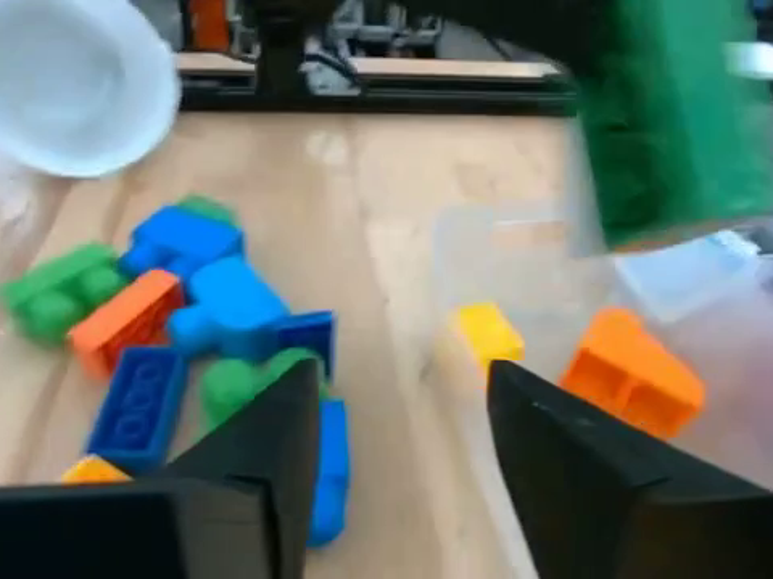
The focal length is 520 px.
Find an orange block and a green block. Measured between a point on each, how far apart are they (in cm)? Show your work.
Orange block: pixel (126, 320), depth ~ 27.7 cm
Green block: pixel (70, 283), depth ~ 30.1 cm
Gap in the image plane ~ 4.8 cm
Depth gap = 30.1 - 27.7 = 2.4 cm
Straight-line distance = sqrt(gap in the image plane**2 + depth gap**2) = sqrt(4.8**2 + 2.4**2) = 5.4 cm
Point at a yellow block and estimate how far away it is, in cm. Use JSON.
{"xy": [491, 336], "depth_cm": 27.3}
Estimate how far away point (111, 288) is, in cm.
30.7
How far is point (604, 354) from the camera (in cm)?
27.4
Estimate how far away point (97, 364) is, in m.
0.27
